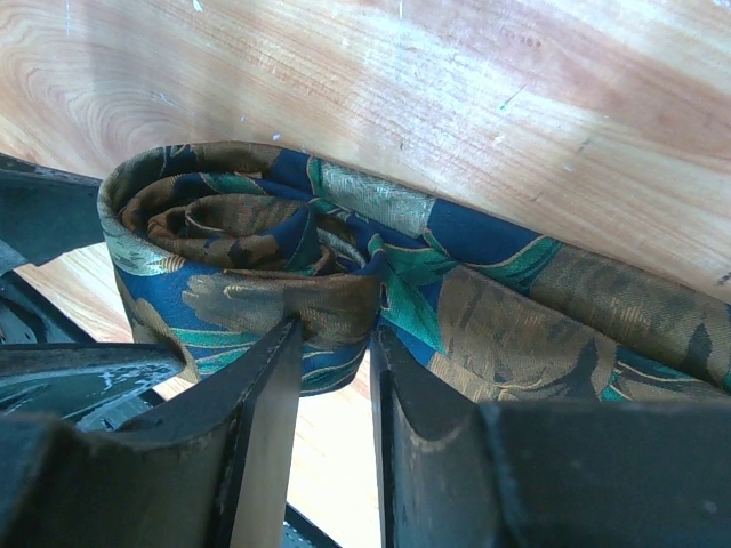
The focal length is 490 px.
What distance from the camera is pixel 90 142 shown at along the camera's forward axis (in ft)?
0.720

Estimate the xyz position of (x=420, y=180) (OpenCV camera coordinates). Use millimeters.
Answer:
(16, -27, 142)

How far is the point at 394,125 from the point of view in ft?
0.454

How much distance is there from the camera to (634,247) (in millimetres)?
121

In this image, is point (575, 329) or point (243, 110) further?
point (243, 110)

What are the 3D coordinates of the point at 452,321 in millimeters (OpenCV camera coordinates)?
(26, 14, 145)

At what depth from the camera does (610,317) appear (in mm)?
125

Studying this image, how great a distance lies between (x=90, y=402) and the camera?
5.63 inches

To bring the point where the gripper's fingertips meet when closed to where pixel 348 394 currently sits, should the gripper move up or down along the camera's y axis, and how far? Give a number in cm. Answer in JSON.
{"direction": "down", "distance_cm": 3.4}

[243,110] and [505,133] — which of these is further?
[243,110]

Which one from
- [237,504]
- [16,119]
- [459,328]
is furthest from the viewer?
[16,119]

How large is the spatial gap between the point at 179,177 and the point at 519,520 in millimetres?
148

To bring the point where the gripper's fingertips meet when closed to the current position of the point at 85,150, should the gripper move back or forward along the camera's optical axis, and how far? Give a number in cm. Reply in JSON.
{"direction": "forward", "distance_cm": 7.5}

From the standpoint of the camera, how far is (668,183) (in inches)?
4.36

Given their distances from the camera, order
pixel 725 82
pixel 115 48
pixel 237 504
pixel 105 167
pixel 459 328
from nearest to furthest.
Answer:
pixel 237 504
pixel 725 82
pixel 459 328
pixel 115 48
pixel 105 167

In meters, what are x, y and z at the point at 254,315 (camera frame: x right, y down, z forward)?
(-0.030, 0.011, 0.130)

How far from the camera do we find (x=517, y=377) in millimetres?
140

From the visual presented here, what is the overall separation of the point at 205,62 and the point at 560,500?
0.561 ft

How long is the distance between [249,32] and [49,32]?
0.111 metres

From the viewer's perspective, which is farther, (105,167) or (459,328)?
(105,167)

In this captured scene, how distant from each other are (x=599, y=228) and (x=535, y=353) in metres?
0.037

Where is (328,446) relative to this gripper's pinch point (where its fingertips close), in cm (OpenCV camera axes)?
(-0.8, 6.6, 8.5)

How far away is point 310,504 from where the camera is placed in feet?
0.890

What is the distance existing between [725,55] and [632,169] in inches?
1.06

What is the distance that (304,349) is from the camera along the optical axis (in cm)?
13.8

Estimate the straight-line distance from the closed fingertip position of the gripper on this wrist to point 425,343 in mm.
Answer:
29

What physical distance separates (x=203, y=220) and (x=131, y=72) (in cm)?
8.3
